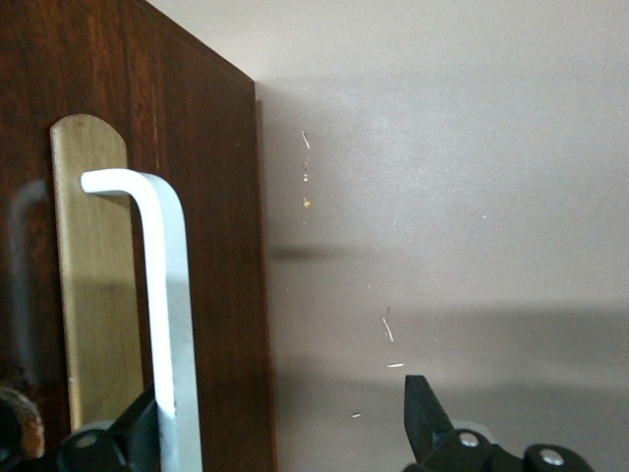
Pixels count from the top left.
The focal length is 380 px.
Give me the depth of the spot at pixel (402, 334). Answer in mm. 251
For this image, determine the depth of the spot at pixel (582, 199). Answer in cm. 21.5
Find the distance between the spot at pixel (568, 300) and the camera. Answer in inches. 8.6
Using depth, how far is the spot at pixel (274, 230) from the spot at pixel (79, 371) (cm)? 16.7
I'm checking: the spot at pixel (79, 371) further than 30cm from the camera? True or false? False
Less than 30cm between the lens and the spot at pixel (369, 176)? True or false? True
